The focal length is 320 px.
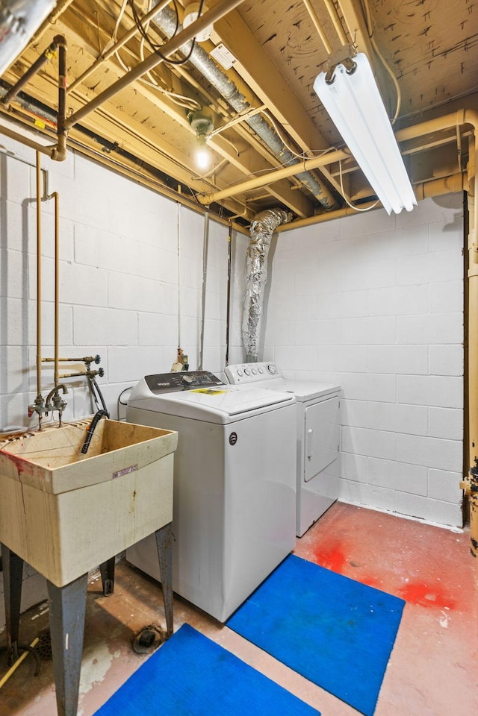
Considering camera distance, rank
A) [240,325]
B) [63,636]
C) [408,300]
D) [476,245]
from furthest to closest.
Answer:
[240,325]
[408,300]
[476,245]
[63,636]

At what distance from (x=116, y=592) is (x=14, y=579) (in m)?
0.59

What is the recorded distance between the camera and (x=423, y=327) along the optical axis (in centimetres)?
245

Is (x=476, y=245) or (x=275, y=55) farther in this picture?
(x=476, y=245)

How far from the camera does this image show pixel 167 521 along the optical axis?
146 cm

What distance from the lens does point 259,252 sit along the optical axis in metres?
2.98

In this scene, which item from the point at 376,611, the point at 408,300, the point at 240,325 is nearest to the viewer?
the point at 376,611

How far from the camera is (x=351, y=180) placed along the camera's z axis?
2631 mm

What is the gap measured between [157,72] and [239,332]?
6.52 ft

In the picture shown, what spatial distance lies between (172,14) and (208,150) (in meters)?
0.94

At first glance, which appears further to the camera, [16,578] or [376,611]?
[376,611]

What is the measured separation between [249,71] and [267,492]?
6.74 feet

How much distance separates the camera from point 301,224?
3.01 m

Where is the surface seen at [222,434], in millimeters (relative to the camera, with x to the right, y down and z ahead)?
(-77, 350, 1480)

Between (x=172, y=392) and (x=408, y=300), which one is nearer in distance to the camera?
(x=172, y=392)

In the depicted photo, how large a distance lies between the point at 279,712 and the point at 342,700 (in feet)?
0.81

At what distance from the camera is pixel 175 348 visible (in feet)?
8.04

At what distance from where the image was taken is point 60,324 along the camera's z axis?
1.77 meters

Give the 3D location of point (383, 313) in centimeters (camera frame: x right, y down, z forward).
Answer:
(117, -36, 262)

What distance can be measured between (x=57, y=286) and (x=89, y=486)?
3.63 feet

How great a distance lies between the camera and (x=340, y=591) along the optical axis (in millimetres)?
1761

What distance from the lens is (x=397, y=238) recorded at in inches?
101

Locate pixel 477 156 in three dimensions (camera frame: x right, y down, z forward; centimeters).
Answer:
(136, -114, 184)
